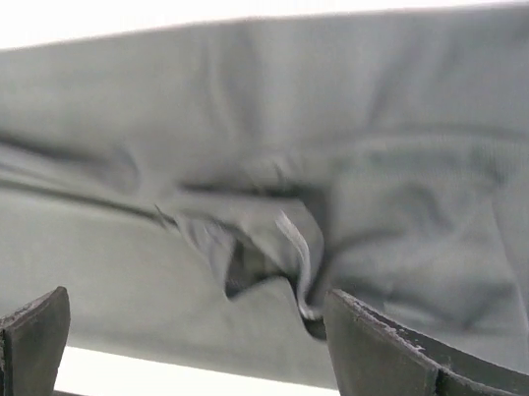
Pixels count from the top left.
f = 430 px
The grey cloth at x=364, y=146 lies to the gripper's right.
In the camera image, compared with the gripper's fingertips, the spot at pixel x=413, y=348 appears lower.
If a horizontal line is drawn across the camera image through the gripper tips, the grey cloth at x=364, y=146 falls above it.
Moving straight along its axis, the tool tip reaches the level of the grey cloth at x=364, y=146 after 101 mm.
